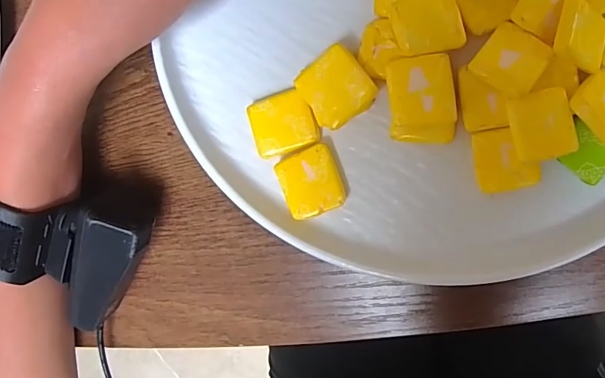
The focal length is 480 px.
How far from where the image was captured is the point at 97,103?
221 mm

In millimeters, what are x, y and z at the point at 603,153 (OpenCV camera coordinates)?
(104, -14, 143)

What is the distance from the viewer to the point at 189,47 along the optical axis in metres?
0.186

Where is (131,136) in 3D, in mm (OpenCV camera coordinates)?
(-83, -26, 218)

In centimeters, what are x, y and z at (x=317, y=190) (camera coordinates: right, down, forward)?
(0.6, 0.1, 17.4)

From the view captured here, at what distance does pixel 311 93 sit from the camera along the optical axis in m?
0.164

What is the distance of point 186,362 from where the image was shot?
3.855ft

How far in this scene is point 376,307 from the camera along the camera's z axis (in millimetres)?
200

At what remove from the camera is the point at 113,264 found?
7.62 inches

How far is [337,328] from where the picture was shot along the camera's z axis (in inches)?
8.11

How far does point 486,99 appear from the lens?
0.153 meters

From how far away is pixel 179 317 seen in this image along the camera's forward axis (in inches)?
8.98
